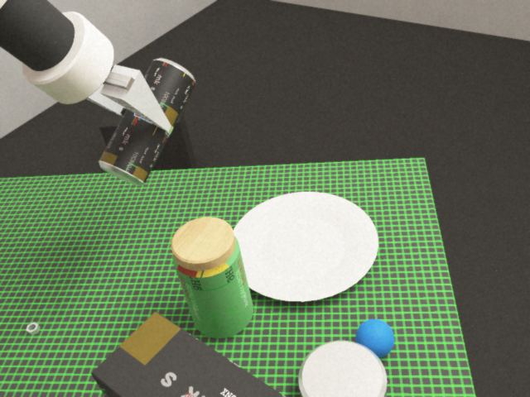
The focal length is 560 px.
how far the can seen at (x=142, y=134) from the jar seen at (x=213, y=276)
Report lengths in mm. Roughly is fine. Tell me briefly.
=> That's roughly 166 millimetres.
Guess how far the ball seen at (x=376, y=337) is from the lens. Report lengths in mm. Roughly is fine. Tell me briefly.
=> 561 millimetres or so.
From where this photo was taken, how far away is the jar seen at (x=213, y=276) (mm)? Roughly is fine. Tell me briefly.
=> Around 554 millimetres.
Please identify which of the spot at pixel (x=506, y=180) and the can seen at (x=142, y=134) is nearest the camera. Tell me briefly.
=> Should be the can seen at (x=142, y=134).
